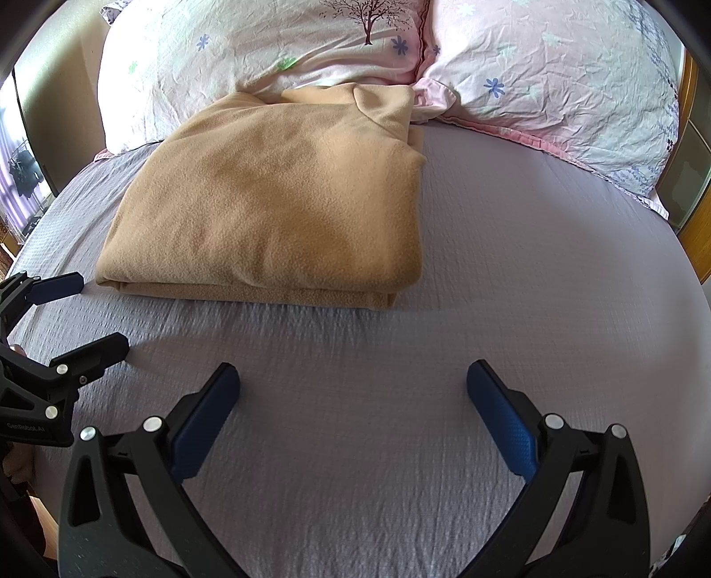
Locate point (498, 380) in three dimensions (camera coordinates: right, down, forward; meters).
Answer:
(0.055, 0.035, 0.090)

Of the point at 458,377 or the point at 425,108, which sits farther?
the point at 425,108

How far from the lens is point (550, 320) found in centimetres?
13.2

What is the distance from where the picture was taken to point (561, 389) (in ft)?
0.355

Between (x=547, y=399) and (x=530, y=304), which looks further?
(x=530, y=304)

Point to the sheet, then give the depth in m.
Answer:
[555,267], 0.156 m

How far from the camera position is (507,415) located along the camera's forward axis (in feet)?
0.245

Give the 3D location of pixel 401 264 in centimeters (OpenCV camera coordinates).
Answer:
(1.7, -0.9, 9.7)

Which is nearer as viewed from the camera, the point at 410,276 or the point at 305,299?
the point at 410,276

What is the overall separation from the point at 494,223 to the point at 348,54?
24.4cm

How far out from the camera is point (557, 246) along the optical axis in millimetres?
169

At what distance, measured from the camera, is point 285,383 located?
115 mm

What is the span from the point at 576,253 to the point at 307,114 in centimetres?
23.4

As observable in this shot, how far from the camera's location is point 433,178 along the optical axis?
0.209 m

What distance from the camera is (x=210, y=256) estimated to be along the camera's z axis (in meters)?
0.108

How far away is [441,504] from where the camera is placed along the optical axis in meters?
0.083

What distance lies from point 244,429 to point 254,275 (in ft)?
0.221

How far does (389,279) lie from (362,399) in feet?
0.175
